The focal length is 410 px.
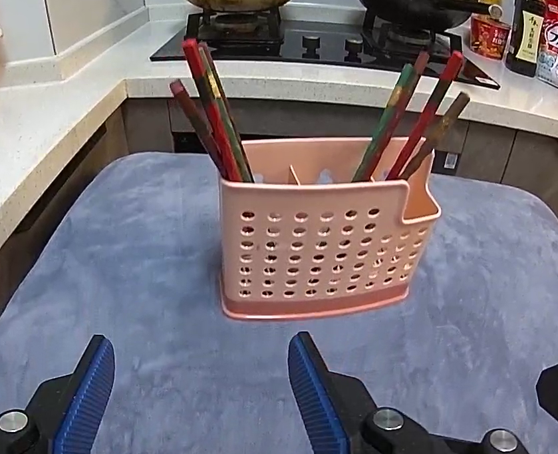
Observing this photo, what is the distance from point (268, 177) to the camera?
1.110ft

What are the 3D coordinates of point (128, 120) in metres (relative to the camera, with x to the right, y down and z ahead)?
(-0.293, -0.216, 0.757)

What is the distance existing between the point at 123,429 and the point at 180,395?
0.05m

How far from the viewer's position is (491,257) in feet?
1.48

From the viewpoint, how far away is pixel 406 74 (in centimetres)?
31.1

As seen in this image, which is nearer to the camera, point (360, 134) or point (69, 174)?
point (69, 174)

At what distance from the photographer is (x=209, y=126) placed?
0.775 feet

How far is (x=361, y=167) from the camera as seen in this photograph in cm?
33.8

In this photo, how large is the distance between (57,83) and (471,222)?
762mm

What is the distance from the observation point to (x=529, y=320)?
37.9cm

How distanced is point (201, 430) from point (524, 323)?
341 mm

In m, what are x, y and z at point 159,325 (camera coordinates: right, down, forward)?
(-0.104, 0.088, 0.346)

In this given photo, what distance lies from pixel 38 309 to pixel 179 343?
0.15m

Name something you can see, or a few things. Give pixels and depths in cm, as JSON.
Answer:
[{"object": "blue cloth", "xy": [132, 228], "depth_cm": 44.6}, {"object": "pink basket", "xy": [324, 241], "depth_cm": 31.3}]

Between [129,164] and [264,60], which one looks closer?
[129,164]

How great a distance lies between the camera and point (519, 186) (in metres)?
0.82

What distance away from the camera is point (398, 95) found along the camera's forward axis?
0.32 m

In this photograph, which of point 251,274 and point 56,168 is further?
point 56,168
